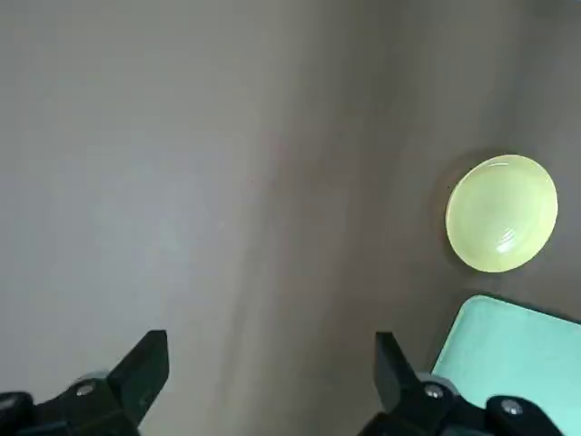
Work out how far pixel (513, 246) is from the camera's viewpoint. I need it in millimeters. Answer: Roughly 571 millimeters from the viewpoint.
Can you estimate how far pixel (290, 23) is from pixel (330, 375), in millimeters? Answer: It's about 542 millimeters.
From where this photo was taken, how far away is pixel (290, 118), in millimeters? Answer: 498 millimeters.
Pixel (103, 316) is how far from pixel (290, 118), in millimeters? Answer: ~402 millimeters
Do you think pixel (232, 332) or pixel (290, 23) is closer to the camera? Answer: Pixel (290, 23) is closer.
